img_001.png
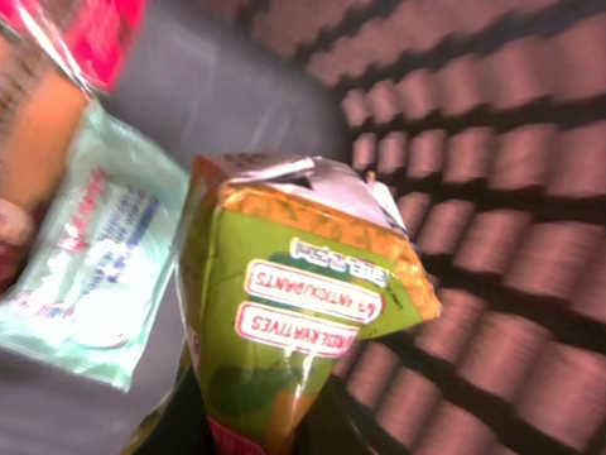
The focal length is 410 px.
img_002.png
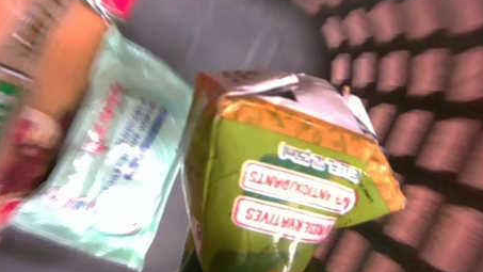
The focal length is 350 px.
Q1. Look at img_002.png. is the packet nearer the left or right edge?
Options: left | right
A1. left

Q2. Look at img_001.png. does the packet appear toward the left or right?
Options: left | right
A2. left

